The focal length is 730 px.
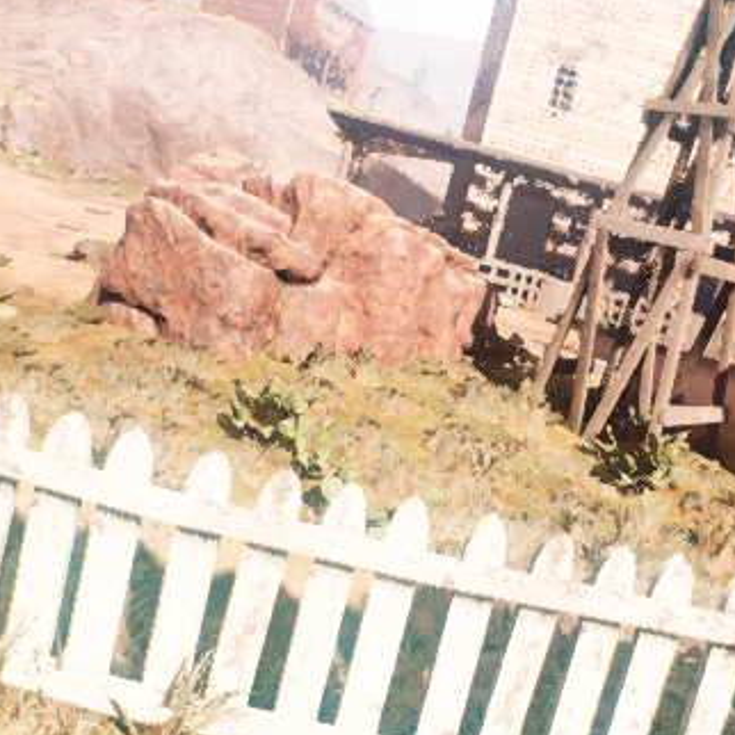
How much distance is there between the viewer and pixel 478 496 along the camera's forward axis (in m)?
5.26

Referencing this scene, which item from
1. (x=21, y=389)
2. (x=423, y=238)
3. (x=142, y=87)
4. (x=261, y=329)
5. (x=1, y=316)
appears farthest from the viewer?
(x=142, y=87)

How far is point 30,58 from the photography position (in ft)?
102

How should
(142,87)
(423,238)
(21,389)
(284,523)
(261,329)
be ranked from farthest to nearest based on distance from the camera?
(142,87) → (423,238) → (261,329) → (21,389) → (284,523)

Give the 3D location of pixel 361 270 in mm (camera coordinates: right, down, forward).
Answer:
(-30, -1173, 8600)

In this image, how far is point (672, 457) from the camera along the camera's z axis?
6.74 meters

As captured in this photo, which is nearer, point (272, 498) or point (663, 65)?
point (272, 498)

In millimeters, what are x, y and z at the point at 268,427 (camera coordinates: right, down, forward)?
(-703, 422, 5617)

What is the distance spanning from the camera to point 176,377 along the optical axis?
6.37 m

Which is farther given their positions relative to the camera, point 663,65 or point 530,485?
point 663,65

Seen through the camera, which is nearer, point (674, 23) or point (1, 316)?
point (1, 316)

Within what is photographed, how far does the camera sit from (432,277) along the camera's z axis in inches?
366

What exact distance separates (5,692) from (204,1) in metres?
57.9

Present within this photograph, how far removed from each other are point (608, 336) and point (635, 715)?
16.0 m

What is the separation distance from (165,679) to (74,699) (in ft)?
0.97

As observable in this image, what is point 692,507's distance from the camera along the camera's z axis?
22.4 feet

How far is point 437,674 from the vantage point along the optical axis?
273cm

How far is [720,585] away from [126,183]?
2460 cm

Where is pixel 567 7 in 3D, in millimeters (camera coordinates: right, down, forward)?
(6094, -10975, 20796)

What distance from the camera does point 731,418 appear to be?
9.86 meters

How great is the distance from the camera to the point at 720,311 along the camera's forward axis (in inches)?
323

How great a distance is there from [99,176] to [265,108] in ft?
41.5

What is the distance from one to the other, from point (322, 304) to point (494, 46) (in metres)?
20.4
